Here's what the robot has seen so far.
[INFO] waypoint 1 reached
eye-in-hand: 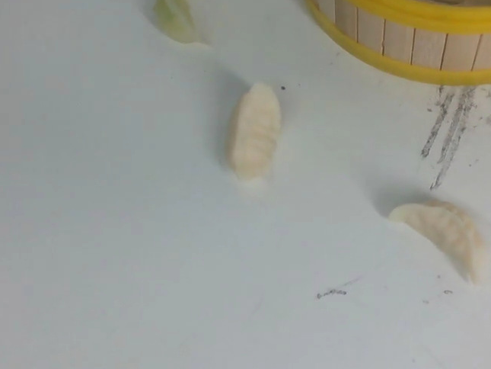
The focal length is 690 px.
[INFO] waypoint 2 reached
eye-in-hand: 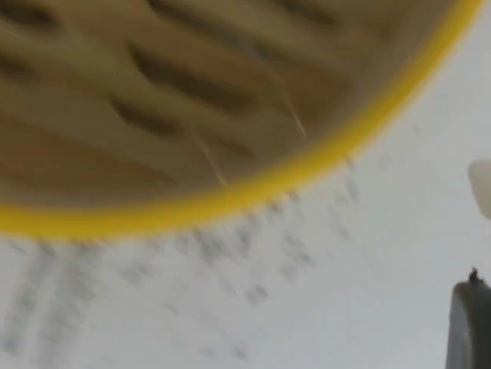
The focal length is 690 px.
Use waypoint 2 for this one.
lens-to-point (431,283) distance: 0.242 m
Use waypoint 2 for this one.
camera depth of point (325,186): 0.229 m
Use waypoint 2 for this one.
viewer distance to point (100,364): 0.234 m
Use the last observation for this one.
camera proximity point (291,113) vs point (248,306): point (291,113)
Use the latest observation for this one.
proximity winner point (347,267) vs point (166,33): point (166,33)
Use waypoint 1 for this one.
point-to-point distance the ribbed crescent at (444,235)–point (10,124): 0.289 m
